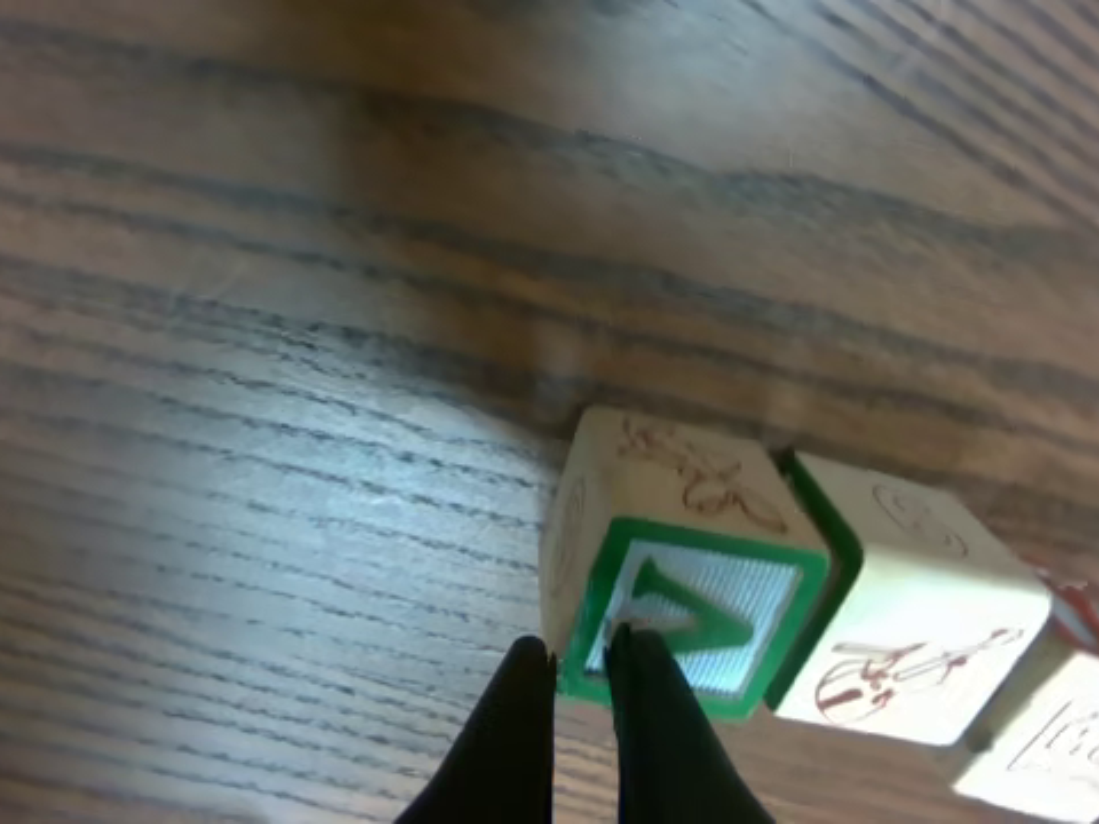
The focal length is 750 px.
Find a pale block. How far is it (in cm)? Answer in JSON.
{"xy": [923, 628], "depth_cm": 9.8}
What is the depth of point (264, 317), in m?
0.103
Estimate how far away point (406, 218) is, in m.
0.099
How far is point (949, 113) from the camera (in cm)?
9.9
